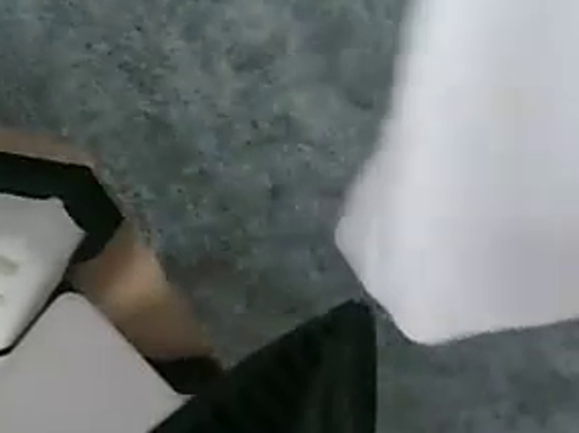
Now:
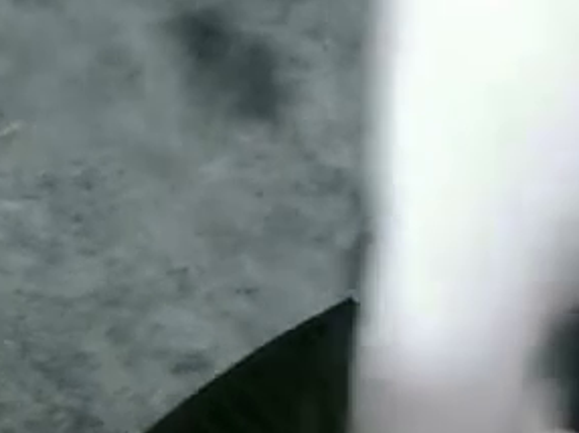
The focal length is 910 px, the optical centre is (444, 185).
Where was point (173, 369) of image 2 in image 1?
[240, 66]
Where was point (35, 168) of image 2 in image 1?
out of view
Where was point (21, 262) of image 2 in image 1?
out of view
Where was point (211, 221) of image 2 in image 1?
out of view
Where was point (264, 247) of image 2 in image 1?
out of view
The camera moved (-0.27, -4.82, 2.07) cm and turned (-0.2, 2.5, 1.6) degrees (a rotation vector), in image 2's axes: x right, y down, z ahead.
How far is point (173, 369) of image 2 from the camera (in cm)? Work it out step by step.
In image 1: (240, 66)
Lens distortion: small
Corrected for the turn = (240, 66) rotated by (0.2, -2.5, -1.6) degrees = (194, 68)
Parallax in y = 68 - 369 = -301 px
Pixels from centre = 68 - 185 = -117 px
Depth = (focal length * move down - pixels from centre * move ahead) / parallax = (910 * (-4.82) - (-117) * 2.07) / (-301) = (-4386.2 - (-242.19)) / (-301) = -4144.01 / (-301) = 13.8 cm
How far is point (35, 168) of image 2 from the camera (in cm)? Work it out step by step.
In image 1: out of view, so can't triangulate
Estimated depth ≈ 12.1 cm
